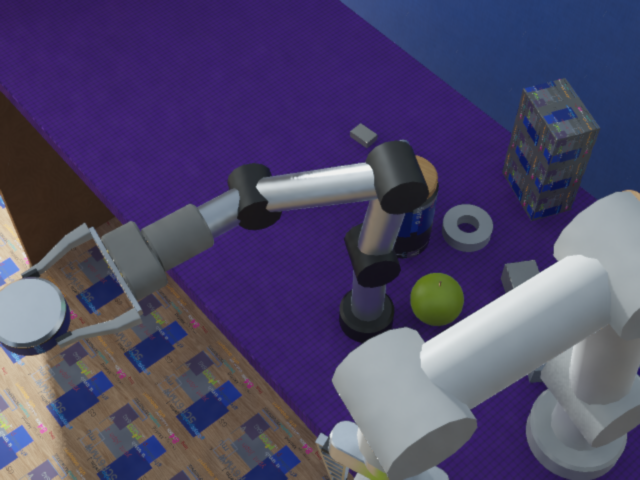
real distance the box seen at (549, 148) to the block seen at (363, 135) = 0.3 m
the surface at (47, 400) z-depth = 2.1 m
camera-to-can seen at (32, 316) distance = 1.1 m
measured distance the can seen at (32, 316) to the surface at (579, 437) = 0.6 m
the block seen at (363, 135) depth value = 1.5 m
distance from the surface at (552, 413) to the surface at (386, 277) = 0.3 m
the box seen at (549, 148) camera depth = 1.3 m
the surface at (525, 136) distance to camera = 1.3 m
